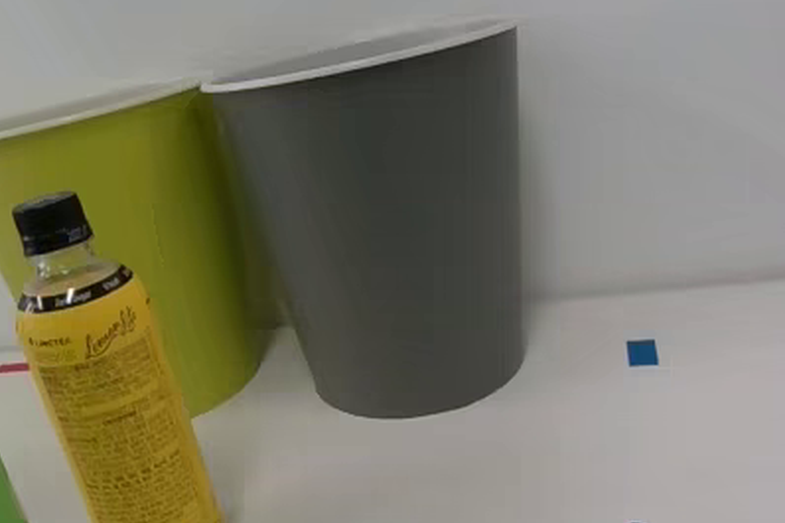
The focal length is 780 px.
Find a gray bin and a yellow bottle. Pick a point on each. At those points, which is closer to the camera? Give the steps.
Gray bin: at (389, 233), depth ≈ 45.5 cm
Yellow bottle: at (113, 429), depth ≈ 36.1 cm
Compare the depths: 36.1 < 45.5
Closer: yellow bottle
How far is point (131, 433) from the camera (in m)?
0.36
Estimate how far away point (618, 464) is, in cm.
42.7
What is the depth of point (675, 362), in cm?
51.1
